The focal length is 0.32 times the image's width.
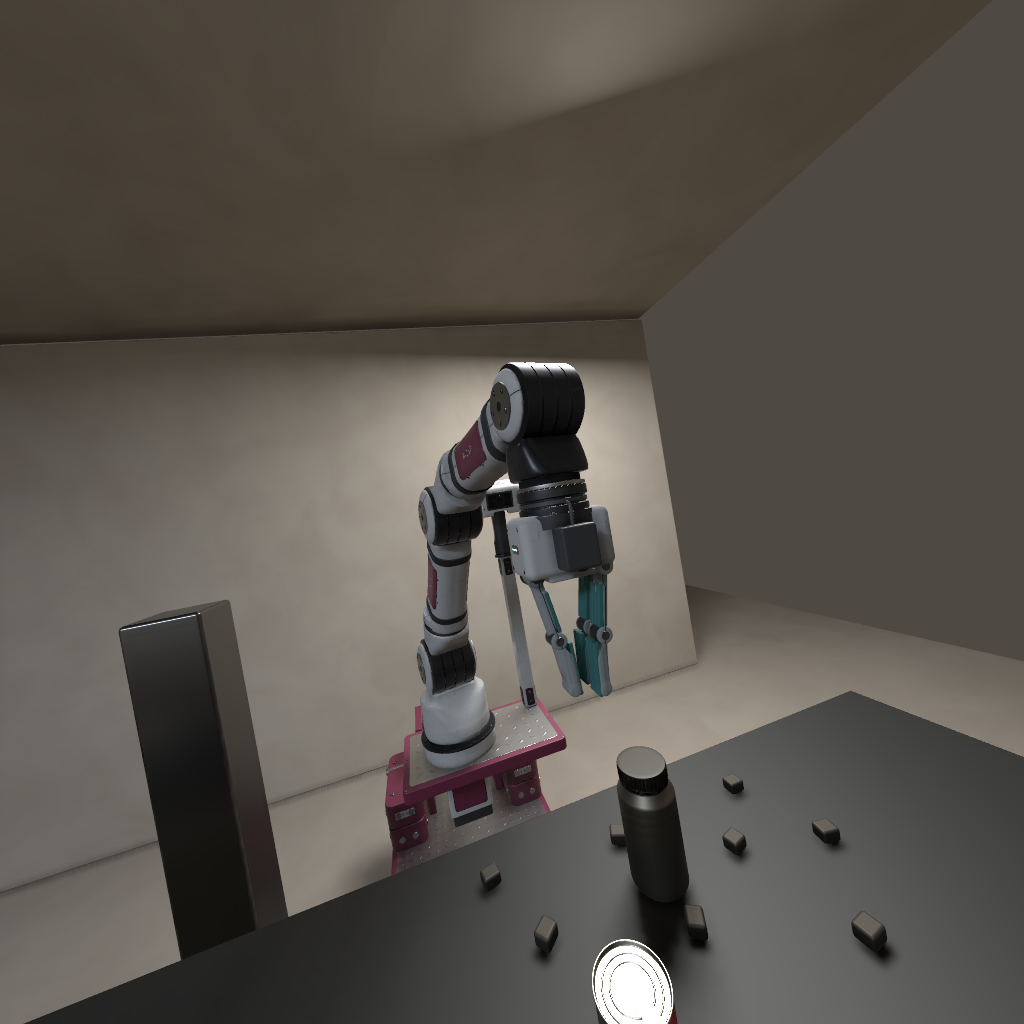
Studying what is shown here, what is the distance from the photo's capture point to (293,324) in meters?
2.014

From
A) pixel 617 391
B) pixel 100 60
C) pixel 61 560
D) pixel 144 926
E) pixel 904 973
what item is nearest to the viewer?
pixel 904 973

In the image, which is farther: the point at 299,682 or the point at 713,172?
the point at 299,682

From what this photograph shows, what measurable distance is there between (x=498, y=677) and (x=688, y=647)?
133.9 centimetres

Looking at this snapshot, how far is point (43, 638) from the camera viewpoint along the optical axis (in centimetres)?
170.8

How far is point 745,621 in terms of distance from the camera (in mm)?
3175

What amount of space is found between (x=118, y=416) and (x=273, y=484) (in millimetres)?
731

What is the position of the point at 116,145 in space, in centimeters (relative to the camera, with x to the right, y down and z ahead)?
(-108.1, -100.2, 102.8)

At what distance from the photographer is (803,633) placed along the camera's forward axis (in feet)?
9.133

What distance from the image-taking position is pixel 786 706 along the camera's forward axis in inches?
78.64

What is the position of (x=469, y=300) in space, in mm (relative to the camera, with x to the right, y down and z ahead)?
(-234, -1165, 2072)

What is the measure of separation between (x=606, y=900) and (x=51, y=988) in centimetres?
206.2

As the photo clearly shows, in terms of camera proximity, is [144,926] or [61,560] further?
[61,560]

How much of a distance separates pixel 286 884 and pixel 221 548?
1.457 metres

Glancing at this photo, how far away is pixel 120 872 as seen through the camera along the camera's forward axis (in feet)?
5.419

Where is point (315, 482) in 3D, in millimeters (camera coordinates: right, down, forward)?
(-1052, -158, 2014)

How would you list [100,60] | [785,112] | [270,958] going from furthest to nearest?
[785,112], [100,60], [270,958]

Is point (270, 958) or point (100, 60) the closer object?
point (270, 958)

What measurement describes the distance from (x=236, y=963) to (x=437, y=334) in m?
2.364

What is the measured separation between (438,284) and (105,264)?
1269mm

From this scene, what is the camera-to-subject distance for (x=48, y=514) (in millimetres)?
1724

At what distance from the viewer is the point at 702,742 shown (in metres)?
1.837

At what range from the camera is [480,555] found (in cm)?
223.2
